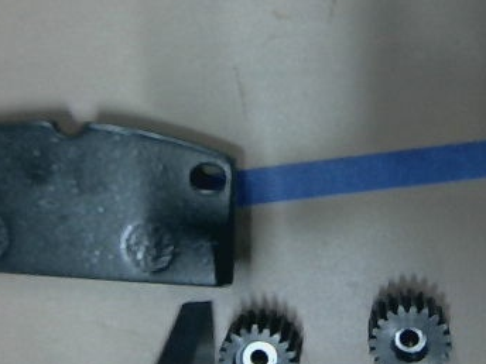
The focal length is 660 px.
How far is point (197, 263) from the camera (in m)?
0.172
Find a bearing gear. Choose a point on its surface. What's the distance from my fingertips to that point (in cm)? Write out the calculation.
Where the fingertips would meet: pixel (364, 327), depth: about 16.0 cm
Bearing gear: pixel (409, 326), depth: about 17.5 cm
Ahead = object depth - fingertip depth = 17.5 - 16.0 = 1.5 cm
Right of the fingertips: about 1.3 cm
Down from the fingertips: about 0.5 cm
Straight-line distance = sqrt(ahead^2 + right^2 + down^2) = sqrt(1.5^2 + 1.3^2 + 0.5^2) = 2.0 cm
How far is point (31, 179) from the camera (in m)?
0.173
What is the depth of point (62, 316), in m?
0.188
